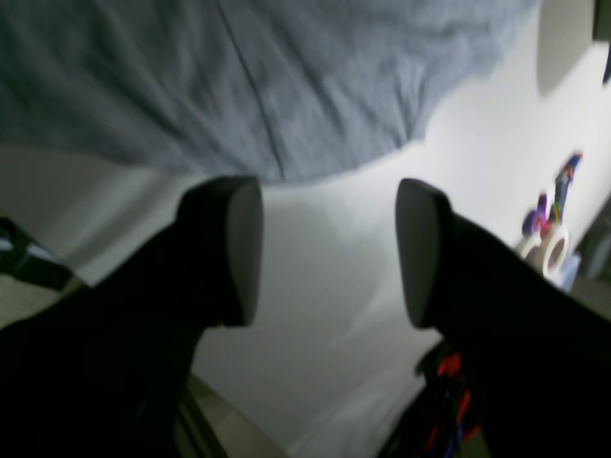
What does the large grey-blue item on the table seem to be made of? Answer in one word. Fabric
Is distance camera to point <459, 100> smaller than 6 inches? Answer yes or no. No.
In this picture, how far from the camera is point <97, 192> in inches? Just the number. 7.6
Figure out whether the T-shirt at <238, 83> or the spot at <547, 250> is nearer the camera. T-shirt
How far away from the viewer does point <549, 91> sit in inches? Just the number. 20.6
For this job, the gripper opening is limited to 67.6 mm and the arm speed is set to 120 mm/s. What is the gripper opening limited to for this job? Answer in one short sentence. The gripper opening is limited to 67.6 mm.
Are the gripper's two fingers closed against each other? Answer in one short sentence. No, there is an open gap between them.
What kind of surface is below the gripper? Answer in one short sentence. It is a plain, pale tabletop.
